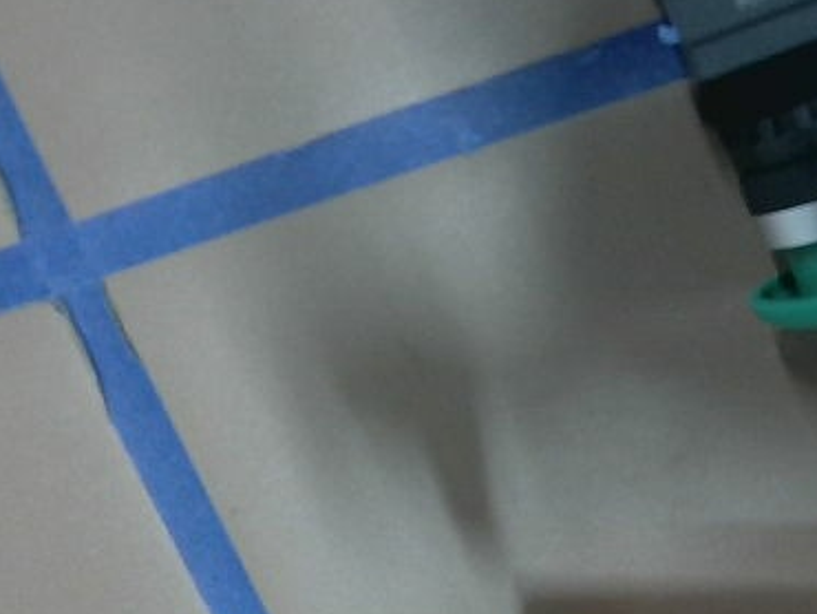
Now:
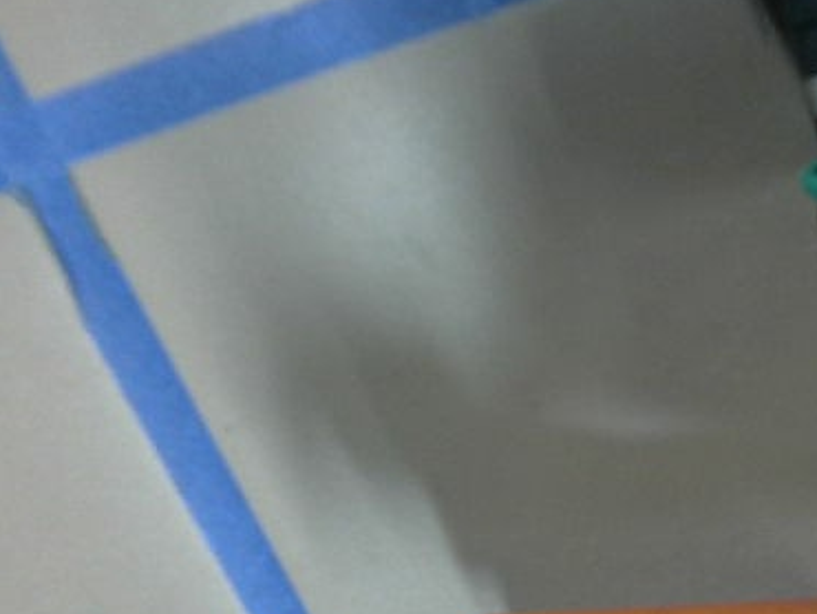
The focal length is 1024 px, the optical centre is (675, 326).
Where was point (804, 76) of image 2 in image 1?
[752, 214]
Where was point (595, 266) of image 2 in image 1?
[571, 370]
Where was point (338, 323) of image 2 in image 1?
[339, 419]
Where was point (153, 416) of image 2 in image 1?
[169, 501]
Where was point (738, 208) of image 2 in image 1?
[701, 320]
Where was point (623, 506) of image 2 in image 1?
[596, 589]
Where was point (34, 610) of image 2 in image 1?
out of view
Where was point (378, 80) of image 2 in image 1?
[379, 206]
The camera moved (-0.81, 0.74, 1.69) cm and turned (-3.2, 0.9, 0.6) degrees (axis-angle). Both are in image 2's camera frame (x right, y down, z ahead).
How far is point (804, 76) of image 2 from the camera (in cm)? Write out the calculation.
Same point in image 1: (752, 214)
Lens distortion: small
Without the rotation = (752, 214) rotated by (3.2, -0.9, -0.6) degrees = (735, 155)
Shift in y = 155 - 76 = 79 px
Pixels from centre = 155 - 326 = -171 px
Depth = (focal length × move down - pixels from centre × move ahead) / shift = (1024 × 0.74 - (-171) × 1.69) / 79 = (757.76 - (-288.99)) / 79 = 1046.75 / 79 = 13.2 cm
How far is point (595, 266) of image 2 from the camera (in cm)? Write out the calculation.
Same point in image 1: (571, 370)
Lens distortion: small
Without the rotation = (571, 370) rotated by (3.2, -0.9, -0.6) degrees = (555, 314)
Shift in y = 314 - 266 = 48 px
Pixels from centre = 314 - 326 = -12 px
Depth = (focal length × move down - pixels from centre × move ahead) / shift = (1024 × 0.74 - (-12) × 1.69) / 48 = (757.76 - (-20.28)) / 48 = 778.04 / 48 = 16.2 cm
